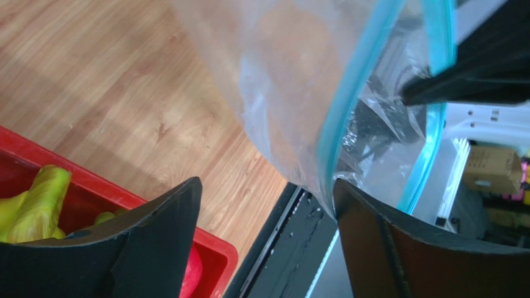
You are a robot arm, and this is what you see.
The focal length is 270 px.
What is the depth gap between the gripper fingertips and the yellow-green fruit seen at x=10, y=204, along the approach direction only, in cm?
1.0cm
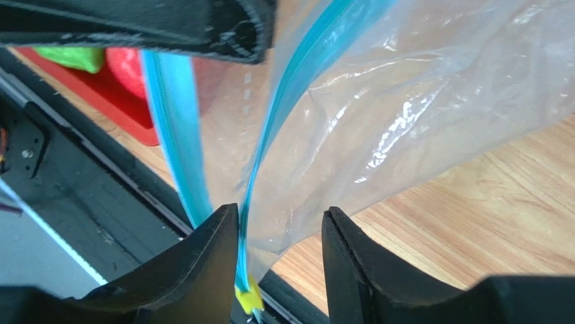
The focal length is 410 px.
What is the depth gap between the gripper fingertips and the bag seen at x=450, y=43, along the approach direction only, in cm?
16.8cm
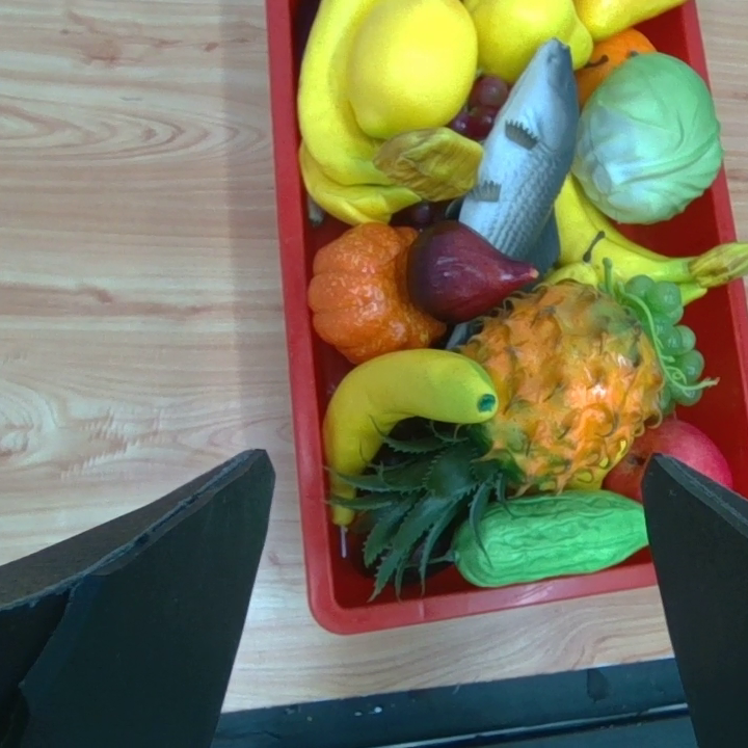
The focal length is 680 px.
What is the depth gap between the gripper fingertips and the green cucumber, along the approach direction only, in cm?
9.1cm
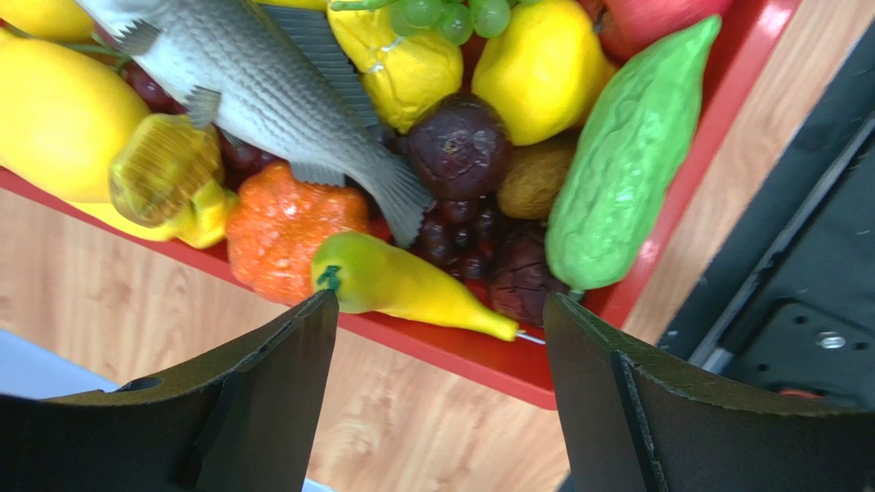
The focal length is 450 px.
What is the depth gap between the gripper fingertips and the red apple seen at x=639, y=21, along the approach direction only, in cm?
13.1cm
